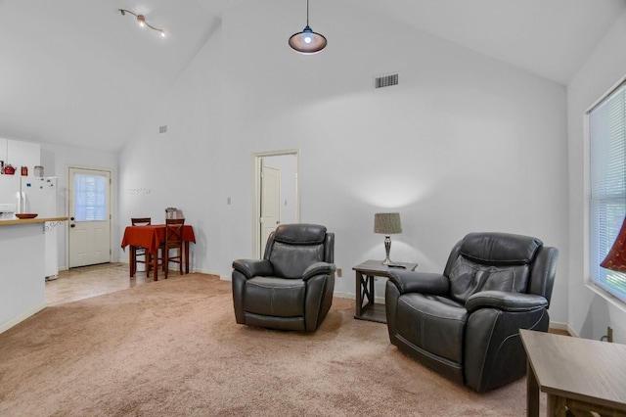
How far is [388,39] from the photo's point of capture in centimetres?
378

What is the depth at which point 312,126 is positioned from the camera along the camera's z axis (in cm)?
425

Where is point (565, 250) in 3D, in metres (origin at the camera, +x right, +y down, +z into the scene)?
(2.41, 0.40, 2.97)

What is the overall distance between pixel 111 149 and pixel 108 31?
267cm

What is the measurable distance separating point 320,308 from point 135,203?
5.15 metres

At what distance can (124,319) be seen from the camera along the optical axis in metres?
3.18

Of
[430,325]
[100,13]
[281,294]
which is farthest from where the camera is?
[100,13]

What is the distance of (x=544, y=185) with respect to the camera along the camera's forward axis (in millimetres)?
3049

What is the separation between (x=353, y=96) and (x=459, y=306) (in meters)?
2.82

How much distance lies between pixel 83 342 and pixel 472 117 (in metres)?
4.29

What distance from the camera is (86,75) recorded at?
4738mm

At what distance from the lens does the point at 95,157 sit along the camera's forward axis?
619 cm

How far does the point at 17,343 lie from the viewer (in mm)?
2604

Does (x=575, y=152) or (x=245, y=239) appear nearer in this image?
(x=575, y=152)

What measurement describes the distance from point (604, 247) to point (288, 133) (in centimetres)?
357

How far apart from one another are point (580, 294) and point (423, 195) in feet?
5.36

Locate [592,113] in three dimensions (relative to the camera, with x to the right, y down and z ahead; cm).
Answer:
(221, -75, 246)

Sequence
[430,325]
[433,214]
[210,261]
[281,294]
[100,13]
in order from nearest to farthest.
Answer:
[430,325] < [281,294] < [433,214] < [100,13] < [210,261]

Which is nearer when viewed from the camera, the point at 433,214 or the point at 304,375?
the point at 304,375

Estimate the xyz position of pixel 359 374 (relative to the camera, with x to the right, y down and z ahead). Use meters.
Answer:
(0.32, 1.15, 2.16)

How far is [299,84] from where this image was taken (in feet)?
14.3

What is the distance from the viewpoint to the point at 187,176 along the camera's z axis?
567 cm

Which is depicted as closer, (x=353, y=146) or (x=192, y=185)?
(x=353, y=146)
